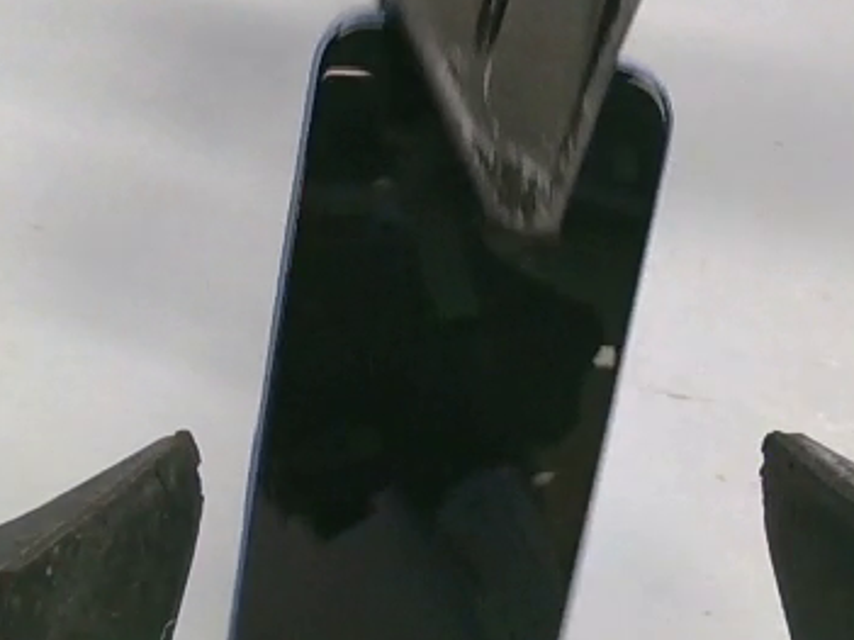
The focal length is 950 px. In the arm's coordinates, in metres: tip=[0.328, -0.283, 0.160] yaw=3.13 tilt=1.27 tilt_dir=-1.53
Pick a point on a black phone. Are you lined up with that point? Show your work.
Black phone: pixel (446, 349)
Where the gripper would land, going straight down: (519, 518)
Error right in the image ≈ -0.011 m
Error up in the image ≈ 0.029 m
Image right, in the arm's axes = (cos(yaw), sin(yaw)) = (cos(3.13), sin(3.13)) = (-1.000, 0.012)
Image up, in the arm's axes = (-sin(yaw), cos(yaw)) = (-0.012, -1.000)
Move = error right × image right + error up × image up = -0.011 × (-1.000, 0.012) + 0.029 × (-0.012, -1.000) = (0.011, -0.029) m
Goal = tip + move = (0.328, -0.283) + (0.011, -0.029) = (0.339, -0.312) m
Length of the move = √(0.011² + (-0.029)²) = 0.031 m
Lined up (within 0.02 m)? 0.031 ≥ 0.02, so no
